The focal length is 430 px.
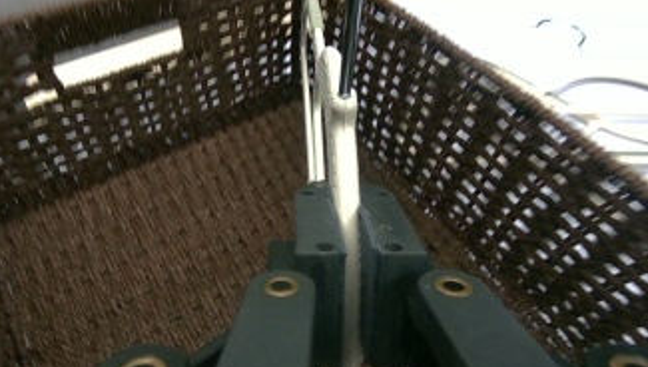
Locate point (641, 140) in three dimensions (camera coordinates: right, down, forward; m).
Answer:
(0.260, -0.035, 0.365)

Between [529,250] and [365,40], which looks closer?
[529,250]

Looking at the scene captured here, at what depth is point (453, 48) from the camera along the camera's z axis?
221 mm

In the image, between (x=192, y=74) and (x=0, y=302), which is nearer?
(x=0, y=302)

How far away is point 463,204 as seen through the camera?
0.876ft

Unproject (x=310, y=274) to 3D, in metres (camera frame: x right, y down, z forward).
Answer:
(-0.003, 0.017, 0.080)

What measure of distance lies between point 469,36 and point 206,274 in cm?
35.6

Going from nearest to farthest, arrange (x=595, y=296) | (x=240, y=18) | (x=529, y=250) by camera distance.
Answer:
1. (x=595, y=296)
2. (x=529, y=250)
3. (x=240, y=18)

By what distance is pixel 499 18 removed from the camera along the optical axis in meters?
0.47

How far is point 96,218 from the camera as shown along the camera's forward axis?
289mm

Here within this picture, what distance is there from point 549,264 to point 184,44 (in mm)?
256

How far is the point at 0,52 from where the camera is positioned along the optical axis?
8.80 inches

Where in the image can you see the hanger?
[341, 148]

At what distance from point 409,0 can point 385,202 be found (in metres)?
0.45

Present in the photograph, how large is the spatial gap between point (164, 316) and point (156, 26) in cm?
17.6

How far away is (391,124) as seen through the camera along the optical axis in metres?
0.29

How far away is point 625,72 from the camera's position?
1.383 ft

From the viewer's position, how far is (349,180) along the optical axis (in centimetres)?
10.3
